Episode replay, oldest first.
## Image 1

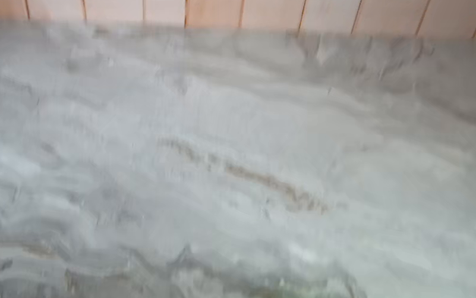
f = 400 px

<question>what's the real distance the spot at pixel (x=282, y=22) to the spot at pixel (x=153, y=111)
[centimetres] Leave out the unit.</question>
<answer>23.1</answer>
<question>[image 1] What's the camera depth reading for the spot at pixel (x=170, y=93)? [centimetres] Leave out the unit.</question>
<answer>34.1</answer>
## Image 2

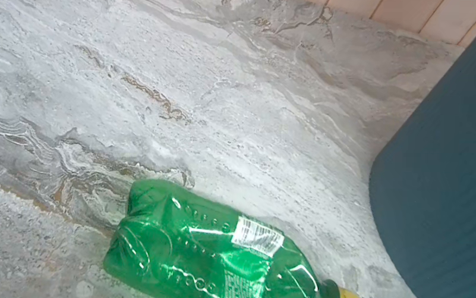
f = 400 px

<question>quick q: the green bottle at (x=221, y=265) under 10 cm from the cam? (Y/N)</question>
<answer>N</answer>
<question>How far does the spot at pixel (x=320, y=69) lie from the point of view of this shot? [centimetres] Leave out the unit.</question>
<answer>44.6</answer>
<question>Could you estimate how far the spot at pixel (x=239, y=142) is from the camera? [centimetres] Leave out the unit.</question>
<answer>34.7</answer>
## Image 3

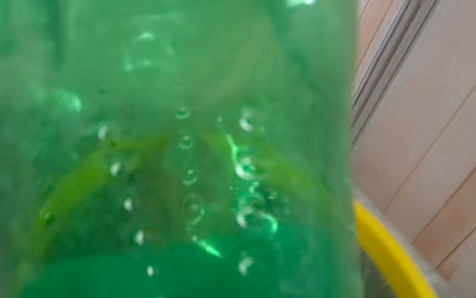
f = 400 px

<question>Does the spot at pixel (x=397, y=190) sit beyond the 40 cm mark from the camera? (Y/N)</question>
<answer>Y</answer>
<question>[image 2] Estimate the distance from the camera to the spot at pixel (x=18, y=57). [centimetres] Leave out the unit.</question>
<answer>31.1</answer>
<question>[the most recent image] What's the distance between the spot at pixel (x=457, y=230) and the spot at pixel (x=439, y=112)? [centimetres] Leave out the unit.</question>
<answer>19.4</answer>
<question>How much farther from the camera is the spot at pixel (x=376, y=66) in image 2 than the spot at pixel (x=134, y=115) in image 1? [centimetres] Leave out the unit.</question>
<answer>17.2</answer>
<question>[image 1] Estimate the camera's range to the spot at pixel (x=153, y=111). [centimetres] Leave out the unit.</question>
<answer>32.1</answer>
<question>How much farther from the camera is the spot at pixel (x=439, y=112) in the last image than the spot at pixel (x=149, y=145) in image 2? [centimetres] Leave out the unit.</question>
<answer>43.5</answer>
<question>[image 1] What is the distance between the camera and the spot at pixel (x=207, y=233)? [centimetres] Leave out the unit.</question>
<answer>24.6</answer>
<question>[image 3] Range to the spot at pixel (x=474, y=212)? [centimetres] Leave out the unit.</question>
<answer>73.8</answer>
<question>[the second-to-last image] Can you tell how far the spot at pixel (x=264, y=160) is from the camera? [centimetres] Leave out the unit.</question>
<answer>34.5</answer>
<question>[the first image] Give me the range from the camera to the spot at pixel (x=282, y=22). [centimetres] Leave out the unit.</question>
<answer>48.1</answer>
